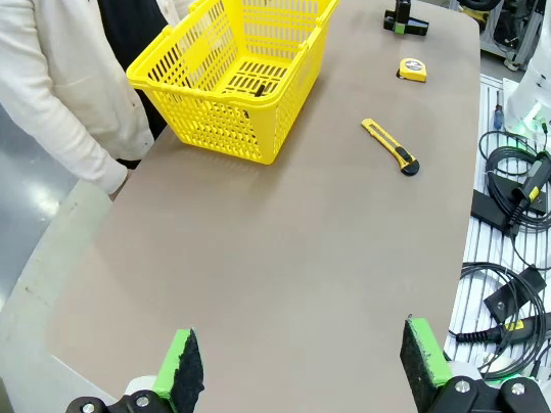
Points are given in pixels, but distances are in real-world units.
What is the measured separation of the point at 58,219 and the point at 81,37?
1.47m

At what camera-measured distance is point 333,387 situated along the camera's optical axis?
45.1cm

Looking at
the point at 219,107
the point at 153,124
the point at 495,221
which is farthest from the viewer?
the point at 153,124

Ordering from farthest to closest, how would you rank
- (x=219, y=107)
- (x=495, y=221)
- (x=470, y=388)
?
1. (x=495, y=221)
2. (x=219, y=107)
3. (x=470, y=388)

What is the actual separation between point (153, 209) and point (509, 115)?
90.8 cm

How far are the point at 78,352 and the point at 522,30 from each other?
2.86 meters

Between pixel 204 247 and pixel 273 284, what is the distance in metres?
0.12

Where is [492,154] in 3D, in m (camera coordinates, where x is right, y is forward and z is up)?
(0.526, 0.790, 0.130)

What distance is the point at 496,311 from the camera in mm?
599

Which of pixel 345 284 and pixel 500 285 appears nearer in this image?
pixel 345 284

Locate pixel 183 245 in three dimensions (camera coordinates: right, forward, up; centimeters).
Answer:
(-14.7, 57.7, -6.2)

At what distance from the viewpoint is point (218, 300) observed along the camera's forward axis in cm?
52.9

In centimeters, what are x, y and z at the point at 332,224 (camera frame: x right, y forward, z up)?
(9.0, 57.6, -2.8)

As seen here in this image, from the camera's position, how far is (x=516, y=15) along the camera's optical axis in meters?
1.93

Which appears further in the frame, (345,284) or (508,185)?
(508,185)

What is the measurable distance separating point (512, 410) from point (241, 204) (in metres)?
0.55

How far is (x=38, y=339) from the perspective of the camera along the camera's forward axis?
1362 millimetres

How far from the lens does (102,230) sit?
0.60 metres

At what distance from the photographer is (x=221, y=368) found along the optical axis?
1.562ft

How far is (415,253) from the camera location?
540 mm

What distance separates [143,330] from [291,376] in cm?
23.0

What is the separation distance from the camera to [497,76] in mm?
2065

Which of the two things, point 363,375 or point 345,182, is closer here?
point 363,375
